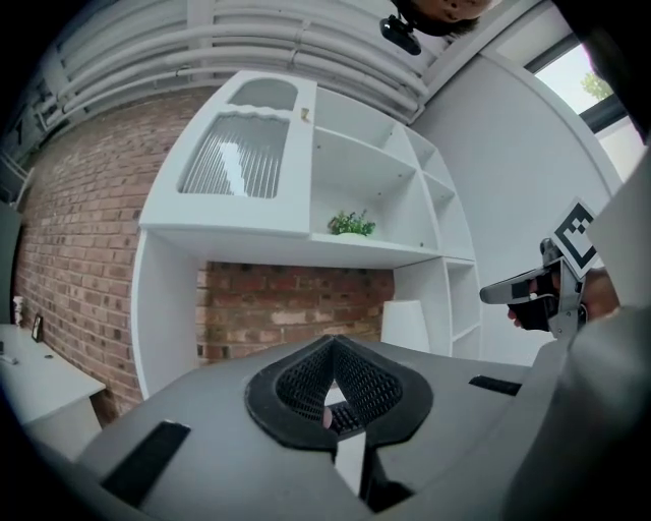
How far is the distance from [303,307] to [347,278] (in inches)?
8.15

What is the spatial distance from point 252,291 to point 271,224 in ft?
1.127

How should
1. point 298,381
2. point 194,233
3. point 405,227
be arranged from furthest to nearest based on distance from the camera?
point 405,227, point 194,233, point 298,381

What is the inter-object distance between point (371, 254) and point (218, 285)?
48.5 centimetres

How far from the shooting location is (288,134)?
0.901ft

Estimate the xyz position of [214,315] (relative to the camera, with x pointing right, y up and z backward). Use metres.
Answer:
(-0.376, -0.184, -0.412)

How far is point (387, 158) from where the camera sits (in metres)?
0.431

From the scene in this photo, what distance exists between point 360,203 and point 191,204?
1.934 feet

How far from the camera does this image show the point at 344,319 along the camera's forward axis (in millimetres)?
569

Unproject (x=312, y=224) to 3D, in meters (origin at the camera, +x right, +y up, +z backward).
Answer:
(-0.062, 0.123, -0.534)

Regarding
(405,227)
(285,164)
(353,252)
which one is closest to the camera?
(285,164)

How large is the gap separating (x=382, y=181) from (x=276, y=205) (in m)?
0.478

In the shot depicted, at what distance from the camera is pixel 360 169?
19.14 inches

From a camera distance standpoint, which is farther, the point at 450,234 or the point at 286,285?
the point at 450,234

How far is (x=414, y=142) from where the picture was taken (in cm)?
62.4

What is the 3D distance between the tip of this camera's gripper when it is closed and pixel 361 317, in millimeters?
533

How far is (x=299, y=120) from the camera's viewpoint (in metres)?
0.296

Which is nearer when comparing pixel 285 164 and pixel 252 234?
pixel 252 234

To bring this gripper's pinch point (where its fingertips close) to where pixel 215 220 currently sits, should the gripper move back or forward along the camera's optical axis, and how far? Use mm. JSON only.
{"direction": "forward", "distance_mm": 85}

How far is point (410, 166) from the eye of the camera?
1.498 ft

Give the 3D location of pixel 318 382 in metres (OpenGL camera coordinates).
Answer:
(-0.007, -0.078, -0.082)

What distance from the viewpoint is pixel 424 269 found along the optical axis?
18.30 inches

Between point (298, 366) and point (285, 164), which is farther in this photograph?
point (285, 164)

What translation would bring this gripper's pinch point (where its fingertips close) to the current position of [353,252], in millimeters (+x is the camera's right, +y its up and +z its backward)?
(45, 68, -238)

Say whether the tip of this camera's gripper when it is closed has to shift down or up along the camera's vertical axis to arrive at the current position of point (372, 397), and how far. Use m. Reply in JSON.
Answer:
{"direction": "down", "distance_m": 0.017}

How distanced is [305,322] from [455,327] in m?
0.647

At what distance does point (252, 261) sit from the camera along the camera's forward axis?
0.411 metres
